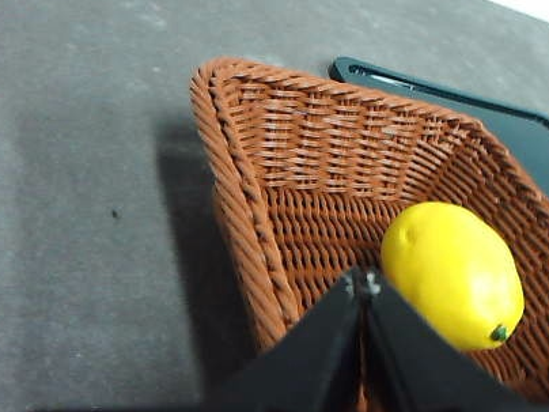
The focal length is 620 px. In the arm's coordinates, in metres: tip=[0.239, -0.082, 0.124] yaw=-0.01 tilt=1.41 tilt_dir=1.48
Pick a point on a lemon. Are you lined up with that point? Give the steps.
Lemon: at (454, 272)
Where the gripper would land, going straight down: below the image
Offset right in the image ≈ 0.067 m
Offset up in the image ≈ 0.094 m
Image right, in the arm's axes = (cos(yaw), sin(yaw)) = (cos(-0.01), sin(-0.01)) = (1.000, -0.010)
Image up, in the arm's axes = (-sin(yaw), cos(yaw)) = (0.010, 1.000)
Move = offset right * image right + offset up * image up = 0.067 * (1.000, -0.010) + 0.094 * (0.010, 1.000) = (0.068, 0.093) m
Target = tip + move = (0.239, -0.082) + (0.068, 0.093) = (0.307, 0.011) m
Distance to move = sqrt(0.068^2 + 0.093^2) = 0.115 m
Lined up (within 0.02 m)? 0.115 >= 0.02, so no
